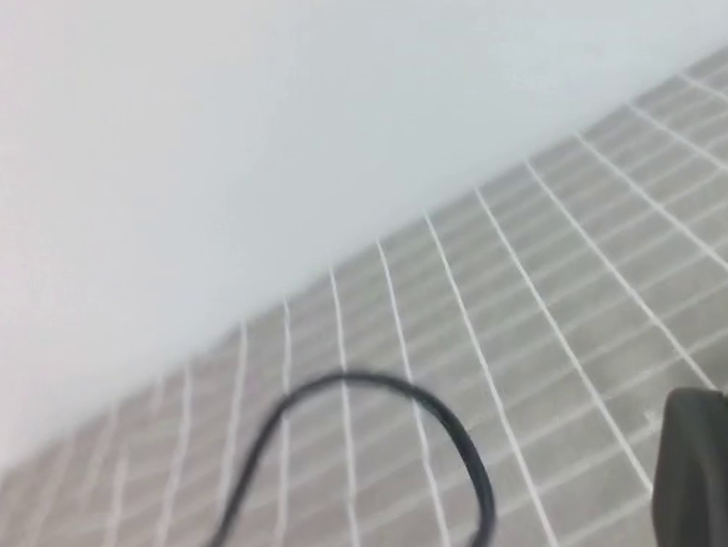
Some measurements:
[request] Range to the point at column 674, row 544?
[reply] Roughly 10.8 centimeters
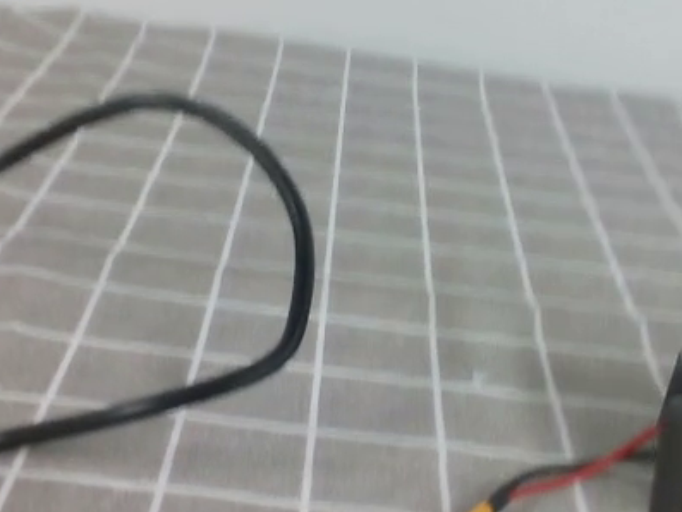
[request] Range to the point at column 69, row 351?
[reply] Roughly 41.4 centimeters
